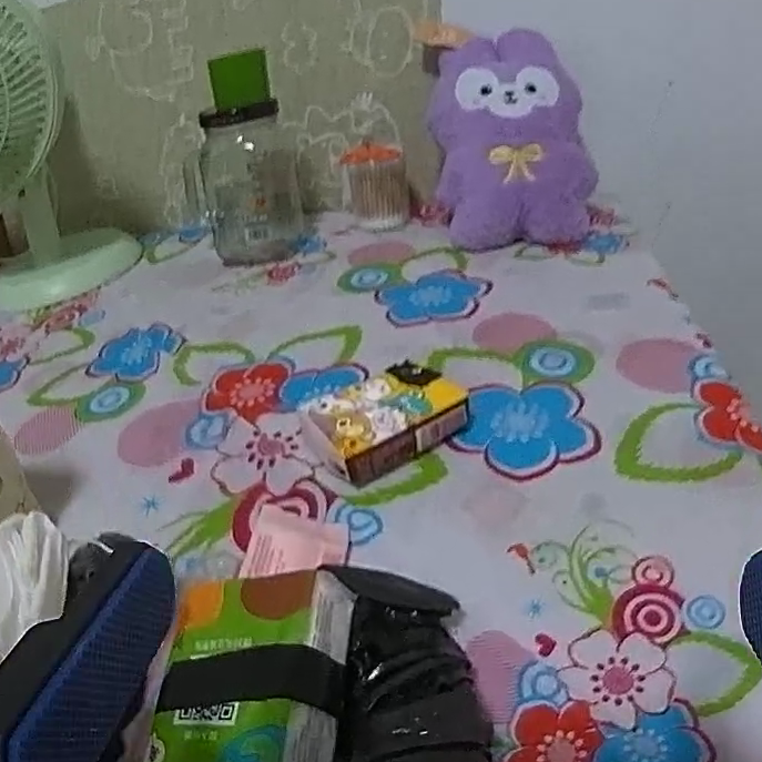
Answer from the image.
Q1. Before I pick it up, is the purple plush rabbit at [519, 176] wider than 6 cm? Answer in JSON.
A1. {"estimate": true}

